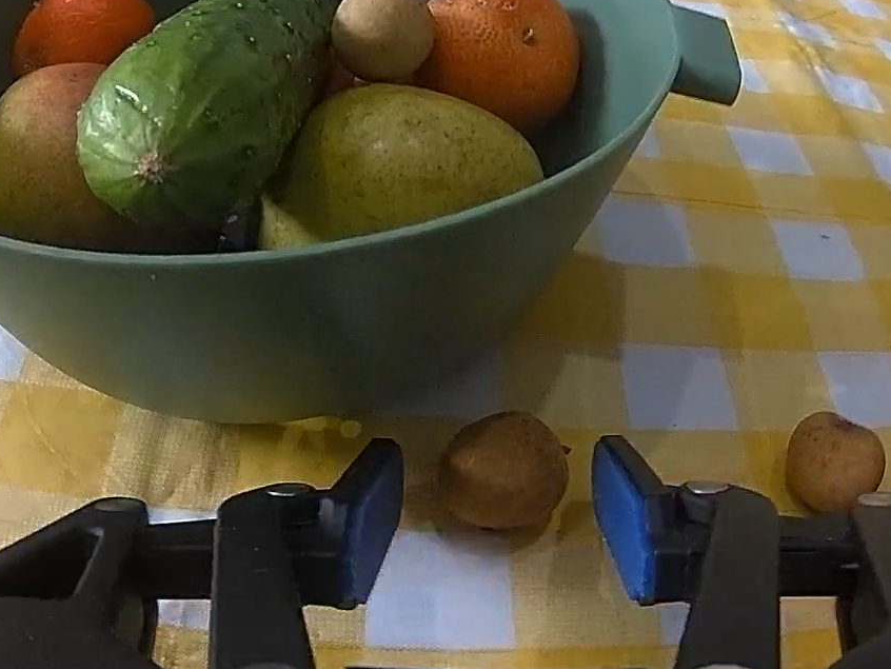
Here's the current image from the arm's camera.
<question>In a 1x2 grid whose cells are indexed by increasing x, which cell contains the cucumber, column 1 or column 0?</question>
<answer>column 0</answer>
<question>If the brown fruit at (503, 470) were pushed sideways until it fit snugly against the cucumber, which way would it travel in the photo, left or right?</question>
<answer>left</answer>
